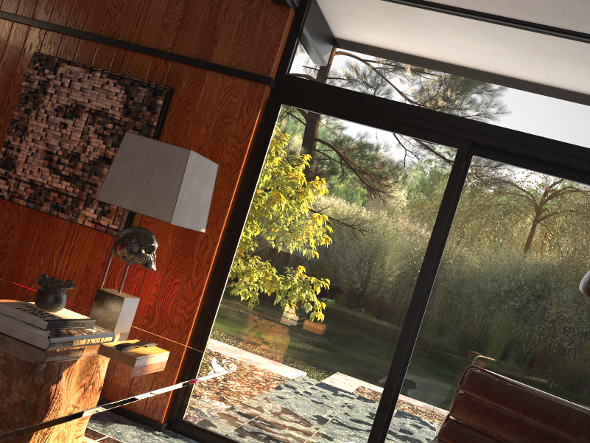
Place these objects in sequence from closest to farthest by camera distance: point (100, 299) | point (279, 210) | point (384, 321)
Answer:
point (100, 299)
point (384, 321)
point (279, 210)

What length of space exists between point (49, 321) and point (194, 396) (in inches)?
64.8

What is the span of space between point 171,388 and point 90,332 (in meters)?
0.39

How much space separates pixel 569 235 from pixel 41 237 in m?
2.86

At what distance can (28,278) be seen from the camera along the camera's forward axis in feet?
12.4

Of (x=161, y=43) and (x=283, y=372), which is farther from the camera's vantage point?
(x=161, y=43)

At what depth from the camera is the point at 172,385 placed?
1974mm

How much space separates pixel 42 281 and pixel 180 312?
1.42 m

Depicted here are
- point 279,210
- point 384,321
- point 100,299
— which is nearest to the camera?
point 100,299

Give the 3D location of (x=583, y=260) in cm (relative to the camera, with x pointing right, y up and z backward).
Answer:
(141, -19, -314)

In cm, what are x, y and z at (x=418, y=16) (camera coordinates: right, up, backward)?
(65, 108, -346)

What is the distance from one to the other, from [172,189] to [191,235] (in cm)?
121

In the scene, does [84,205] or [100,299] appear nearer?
[100,299]

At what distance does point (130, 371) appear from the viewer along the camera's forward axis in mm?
1980

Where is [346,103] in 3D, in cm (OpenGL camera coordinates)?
(27, 62, -348)

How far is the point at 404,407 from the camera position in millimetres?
3278

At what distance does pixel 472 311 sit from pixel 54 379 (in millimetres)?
2175

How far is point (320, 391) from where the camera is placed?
3.35m

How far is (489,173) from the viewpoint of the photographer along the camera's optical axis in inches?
130

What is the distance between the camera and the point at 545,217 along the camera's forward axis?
10.5 ft

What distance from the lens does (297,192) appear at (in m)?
3.51

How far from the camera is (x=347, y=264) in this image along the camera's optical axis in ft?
11.1
